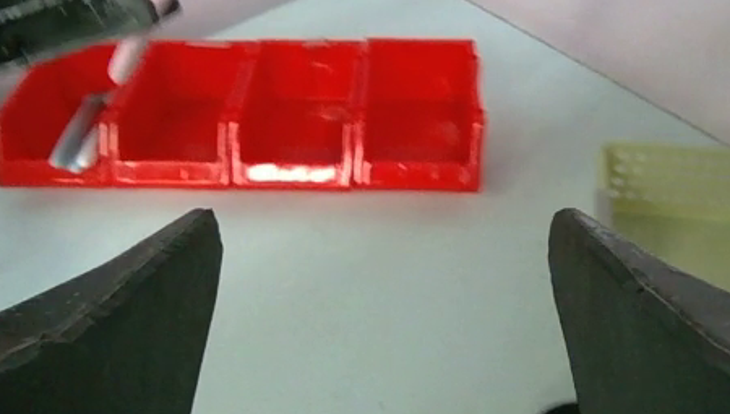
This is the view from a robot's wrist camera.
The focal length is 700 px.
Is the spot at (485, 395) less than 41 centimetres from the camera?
No.
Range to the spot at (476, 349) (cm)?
57.6 centimetres.
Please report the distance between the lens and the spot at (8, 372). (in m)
0.070 metres.
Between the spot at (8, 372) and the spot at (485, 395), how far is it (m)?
0.513 metres.
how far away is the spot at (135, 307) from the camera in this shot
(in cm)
10.1 centimetres.
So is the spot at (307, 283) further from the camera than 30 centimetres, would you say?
Yes.
